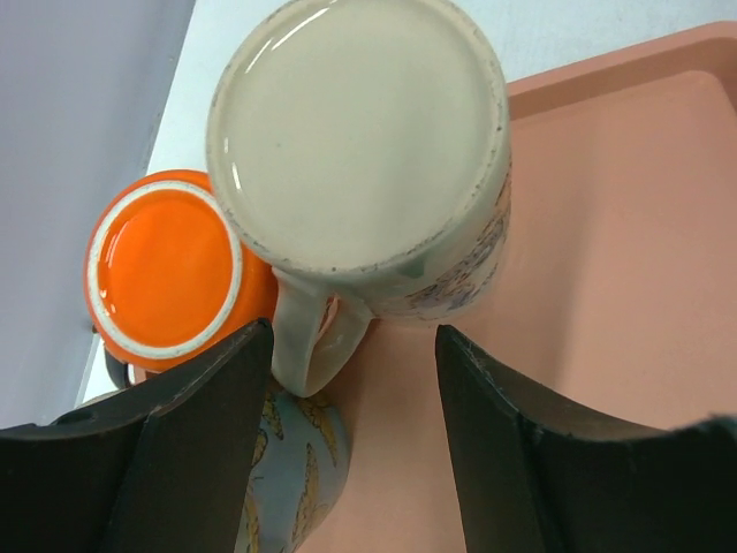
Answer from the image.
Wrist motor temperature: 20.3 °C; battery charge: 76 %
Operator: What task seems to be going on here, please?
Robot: Handling mugs on a tray
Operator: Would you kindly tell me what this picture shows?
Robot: A gripper's two dark fingers are seen over a pinkish tray holding several upside-down or tipped mugs, including a large cream one and an orange one.
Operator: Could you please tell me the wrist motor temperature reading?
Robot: The wrist motor temperature is 20.3 °C.
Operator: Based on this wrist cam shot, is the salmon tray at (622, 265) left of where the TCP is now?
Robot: No.
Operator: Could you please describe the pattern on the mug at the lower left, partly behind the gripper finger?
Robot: It has brown, leaf-like or feather-like shapes on a pale blue-grey background.
